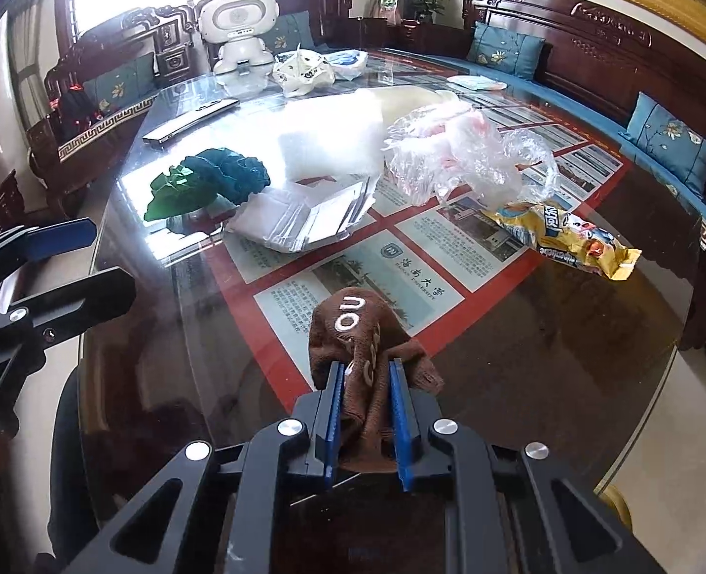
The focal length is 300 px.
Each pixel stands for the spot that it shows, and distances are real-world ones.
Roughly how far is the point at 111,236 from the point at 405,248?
26.5 cm

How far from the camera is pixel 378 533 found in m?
0.092

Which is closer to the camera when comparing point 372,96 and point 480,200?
point 480,200

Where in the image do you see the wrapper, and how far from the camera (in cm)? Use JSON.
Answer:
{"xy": [562, 235], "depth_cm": 15.1}

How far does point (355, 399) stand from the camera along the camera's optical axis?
0.098 metres

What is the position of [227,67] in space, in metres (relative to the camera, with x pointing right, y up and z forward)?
(-0.423, 0.732, 0.748)

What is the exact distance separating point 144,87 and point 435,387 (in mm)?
2143

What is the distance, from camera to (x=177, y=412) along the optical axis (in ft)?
0.408

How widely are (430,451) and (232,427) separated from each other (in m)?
0.095

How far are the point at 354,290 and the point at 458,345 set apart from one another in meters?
0.063

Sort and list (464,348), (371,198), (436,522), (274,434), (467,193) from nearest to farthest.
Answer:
(274,434), (436,522), (464,348), (371,198), (467,193)

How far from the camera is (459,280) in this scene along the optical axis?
175 mm

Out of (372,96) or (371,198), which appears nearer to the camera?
(371,198)

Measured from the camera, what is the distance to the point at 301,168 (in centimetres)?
22.9

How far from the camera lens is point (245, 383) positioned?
0.445 ft

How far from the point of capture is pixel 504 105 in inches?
17.84

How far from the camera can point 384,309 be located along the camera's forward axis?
124mm

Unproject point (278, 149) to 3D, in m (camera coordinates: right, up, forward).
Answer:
(-0.059, 0.108, 0.215)

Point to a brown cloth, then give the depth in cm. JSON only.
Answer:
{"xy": [360, 339], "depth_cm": 11.0}
